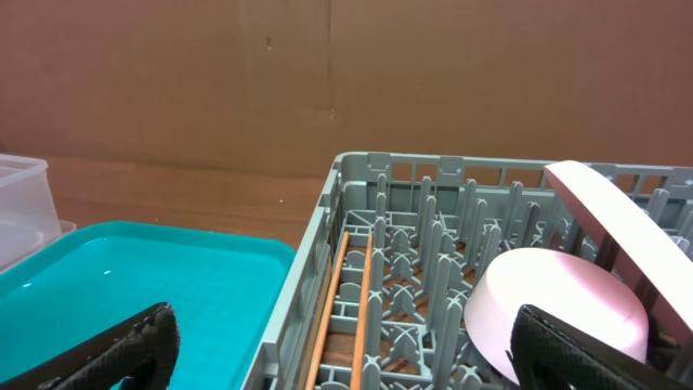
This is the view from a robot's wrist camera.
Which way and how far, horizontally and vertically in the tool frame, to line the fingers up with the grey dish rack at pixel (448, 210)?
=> 14.3 cm right, 15.1 cm down
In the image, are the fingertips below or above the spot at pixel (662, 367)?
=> above
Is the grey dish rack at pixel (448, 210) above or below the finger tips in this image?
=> above
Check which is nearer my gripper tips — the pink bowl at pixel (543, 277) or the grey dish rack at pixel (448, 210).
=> pink bowl
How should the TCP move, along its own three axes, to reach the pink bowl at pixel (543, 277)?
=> 14.3 cm right, 8.8 cm down, 13.3 cm forward
